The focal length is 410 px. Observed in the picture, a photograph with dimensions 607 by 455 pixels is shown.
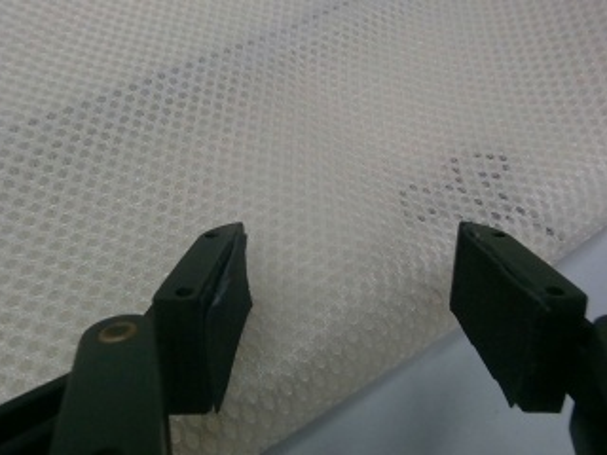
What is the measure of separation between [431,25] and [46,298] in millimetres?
174

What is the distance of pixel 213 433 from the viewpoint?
0.086 meters

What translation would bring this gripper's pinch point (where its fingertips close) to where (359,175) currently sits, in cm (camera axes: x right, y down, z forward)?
(0.7, -2.5, 2.2)

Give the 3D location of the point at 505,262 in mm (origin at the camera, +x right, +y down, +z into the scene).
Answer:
(39, 7, 78)

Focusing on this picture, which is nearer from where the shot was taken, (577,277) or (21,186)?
(21,186)

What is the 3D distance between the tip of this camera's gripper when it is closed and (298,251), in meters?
0.013

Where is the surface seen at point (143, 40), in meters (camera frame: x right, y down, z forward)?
(-0.063, -0.074, 0.163)

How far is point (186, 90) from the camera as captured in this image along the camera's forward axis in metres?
0.147

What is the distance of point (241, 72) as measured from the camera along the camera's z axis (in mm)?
156

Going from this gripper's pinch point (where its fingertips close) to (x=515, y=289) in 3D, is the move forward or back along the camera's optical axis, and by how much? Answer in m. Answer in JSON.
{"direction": "back", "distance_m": 0.041}

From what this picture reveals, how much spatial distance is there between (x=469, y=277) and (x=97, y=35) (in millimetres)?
162

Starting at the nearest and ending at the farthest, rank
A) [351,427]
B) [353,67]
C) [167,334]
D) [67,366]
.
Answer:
[167,334] < [67,366] < [351,427] < [353,67]

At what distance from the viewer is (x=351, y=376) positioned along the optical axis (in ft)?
0.323

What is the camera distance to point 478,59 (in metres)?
0.164

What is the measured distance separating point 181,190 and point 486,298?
85 millimetres

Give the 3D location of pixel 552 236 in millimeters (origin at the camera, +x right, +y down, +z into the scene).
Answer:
(74, 3, 120)

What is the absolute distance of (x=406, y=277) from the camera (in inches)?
4.16

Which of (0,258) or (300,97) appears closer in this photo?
(0,258)

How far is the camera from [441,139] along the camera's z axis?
5.73 inches

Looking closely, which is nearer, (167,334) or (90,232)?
(167,334)

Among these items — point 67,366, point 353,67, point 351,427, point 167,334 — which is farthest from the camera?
point 353,67

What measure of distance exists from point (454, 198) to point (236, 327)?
7.9 centimetres

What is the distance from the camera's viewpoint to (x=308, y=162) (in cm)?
13.4

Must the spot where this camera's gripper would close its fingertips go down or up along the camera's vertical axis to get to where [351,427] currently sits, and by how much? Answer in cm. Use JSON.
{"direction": "down", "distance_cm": 5.2}

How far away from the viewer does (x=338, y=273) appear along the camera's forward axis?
10.7 centimetres

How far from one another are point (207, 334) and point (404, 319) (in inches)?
2.07

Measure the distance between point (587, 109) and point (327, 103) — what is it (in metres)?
0.088
